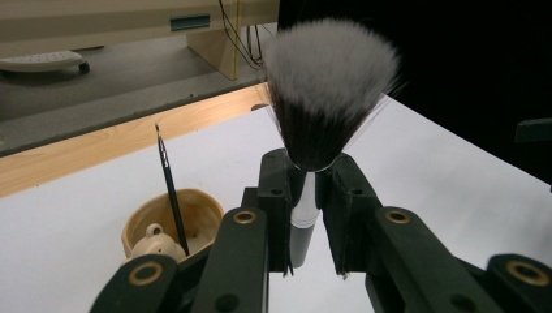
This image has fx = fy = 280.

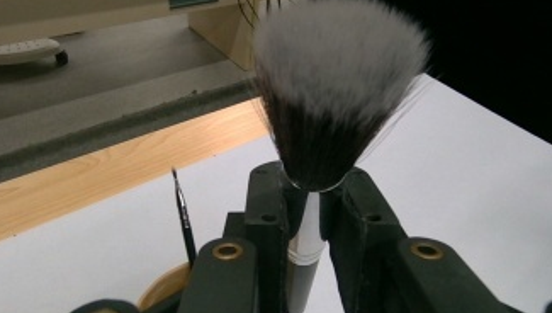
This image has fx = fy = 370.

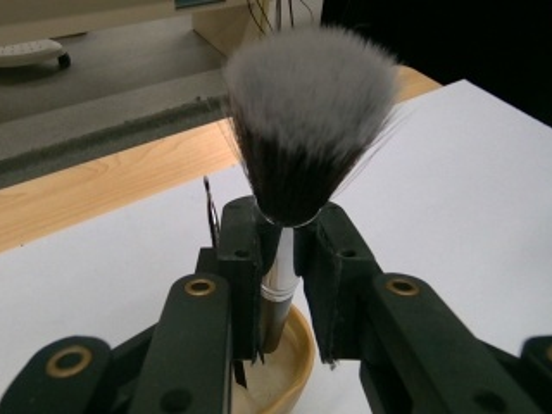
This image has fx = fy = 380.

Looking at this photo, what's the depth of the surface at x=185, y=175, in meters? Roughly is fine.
0.39
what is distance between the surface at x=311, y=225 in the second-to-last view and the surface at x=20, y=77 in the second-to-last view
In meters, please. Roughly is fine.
1.86
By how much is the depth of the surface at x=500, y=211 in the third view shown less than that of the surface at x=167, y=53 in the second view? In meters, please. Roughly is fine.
1.45
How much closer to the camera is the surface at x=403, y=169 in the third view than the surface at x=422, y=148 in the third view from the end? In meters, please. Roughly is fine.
0.07
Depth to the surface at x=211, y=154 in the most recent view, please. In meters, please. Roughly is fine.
0.41
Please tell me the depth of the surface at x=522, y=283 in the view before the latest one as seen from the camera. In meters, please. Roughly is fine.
0.33
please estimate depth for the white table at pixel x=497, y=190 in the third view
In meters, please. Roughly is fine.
0.41
